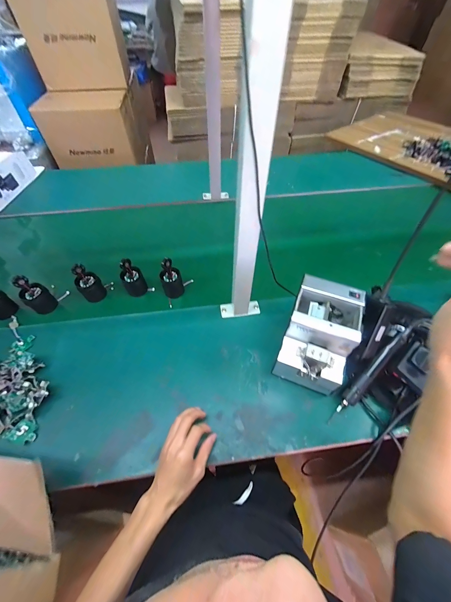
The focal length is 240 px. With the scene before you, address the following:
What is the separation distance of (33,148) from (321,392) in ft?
6.170

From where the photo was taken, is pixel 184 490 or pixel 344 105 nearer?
pixel 184 490

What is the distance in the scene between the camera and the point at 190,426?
421mm

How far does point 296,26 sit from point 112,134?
1.030 m

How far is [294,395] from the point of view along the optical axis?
50.6cm

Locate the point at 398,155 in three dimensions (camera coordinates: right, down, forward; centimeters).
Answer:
(77.1, -65.0, 108.9)

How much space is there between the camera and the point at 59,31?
1239 mm

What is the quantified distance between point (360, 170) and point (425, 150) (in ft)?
0.955

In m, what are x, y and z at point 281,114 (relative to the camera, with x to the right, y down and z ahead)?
(0.314, -1.046, 1.373)

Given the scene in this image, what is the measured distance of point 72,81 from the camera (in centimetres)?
137.2

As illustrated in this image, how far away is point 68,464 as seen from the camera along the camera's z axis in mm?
443

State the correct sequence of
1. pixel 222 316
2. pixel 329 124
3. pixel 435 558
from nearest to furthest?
1. pixel 435 558
2. pixel 222 316
3. pixel 329 124

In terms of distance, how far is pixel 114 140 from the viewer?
138.8cm

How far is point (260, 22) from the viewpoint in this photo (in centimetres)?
23.0

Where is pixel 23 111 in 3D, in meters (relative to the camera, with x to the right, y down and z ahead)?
(-1.093, -1.024, 1.321)

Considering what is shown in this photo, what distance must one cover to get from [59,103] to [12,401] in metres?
1.568

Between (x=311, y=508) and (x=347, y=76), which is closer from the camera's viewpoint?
(x=311, y=508)

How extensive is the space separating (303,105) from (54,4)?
1308mm

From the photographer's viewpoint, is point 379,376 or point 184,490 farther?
point 379,376

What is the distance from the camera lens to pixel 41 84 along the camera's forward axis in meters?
1.373

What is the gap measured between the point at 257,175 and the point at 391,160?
3.624 ft

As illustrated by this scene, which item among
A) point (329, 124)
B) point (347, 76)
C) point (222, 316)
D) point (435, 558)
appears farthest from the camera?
point (329, 124)

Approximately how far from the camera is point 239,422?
47.9 centimetres
